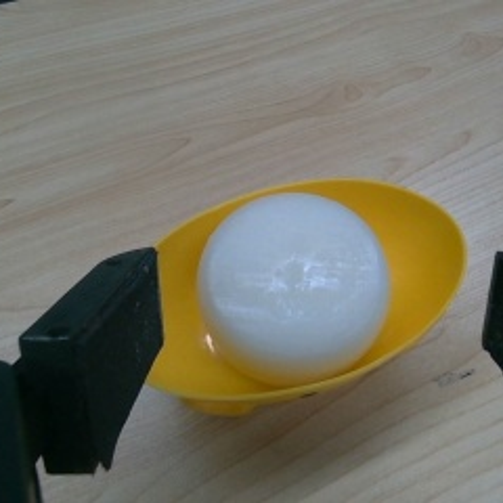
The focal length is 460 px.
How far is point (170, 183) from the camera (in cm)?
24.4
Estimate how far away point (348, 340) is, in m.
0.14
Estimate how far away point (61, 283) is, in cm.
21.3
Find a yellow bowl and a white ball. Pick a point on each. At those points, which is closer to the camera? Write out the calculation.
Yellow bowl: pixel (416, 229), depth ≈ 17.8 cm
White ball: pixel (292, 267), depth ≈ 14.7 cm
Comparison: 14.7 < 17.8
Answer: white ball
